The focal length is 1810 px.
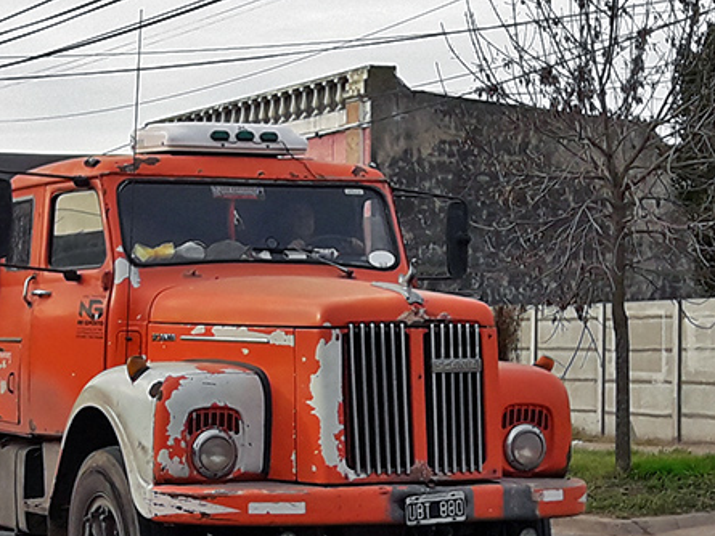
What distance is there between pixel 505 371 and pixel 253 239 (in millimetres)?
1744

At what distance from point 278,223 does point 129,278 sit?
105 centimetres

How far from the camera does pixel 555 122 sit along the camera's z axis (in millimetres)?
17960

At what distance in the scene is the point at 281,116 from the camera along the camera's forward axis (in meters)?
35.3

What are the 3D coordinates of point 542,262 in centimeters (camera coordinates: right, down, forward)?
(193, -6, 1925)

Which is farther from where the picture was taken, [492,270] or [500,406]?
[492,270]

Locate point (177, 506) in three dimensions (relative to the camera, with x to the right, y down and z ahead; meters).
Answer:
(-0.85, 1.12, 8.49)

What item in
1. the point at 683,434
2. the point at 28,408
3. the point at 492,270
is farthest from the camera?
the point at 492,270

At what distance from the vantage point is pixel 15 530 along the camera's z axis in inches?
428

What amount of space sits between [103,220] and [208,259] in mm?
637

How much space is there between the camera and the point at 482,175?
2530 cm

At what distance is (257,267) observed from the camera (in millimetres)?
10125

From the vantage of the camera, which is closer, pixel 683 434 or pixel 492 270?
pixel 683 434

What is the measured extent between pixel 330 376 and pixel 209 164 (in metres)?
2.19

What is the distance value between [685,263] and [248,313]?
2213cm

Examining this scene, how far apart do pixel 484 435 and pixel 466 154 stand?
23.1 meters

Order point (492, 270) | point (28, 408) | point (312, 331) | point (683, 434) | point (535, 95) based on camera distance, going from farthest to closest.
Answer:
point (492, 270), point (683, 434), point (535, 95), point (28, 408), point (312, 331)

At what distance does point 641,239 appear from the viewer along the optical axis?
26.9 meters

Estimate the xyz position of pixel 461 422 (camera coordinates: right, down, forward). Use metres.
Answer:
(0.51, 0.77, 9.09)

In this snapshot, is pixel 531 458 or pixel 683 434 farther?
pixel 683 434

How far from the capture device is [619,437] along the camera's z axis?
17.9 metres

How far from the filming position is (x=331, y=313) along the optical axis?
29.0ft

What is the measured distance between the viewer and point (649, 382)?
24.3m
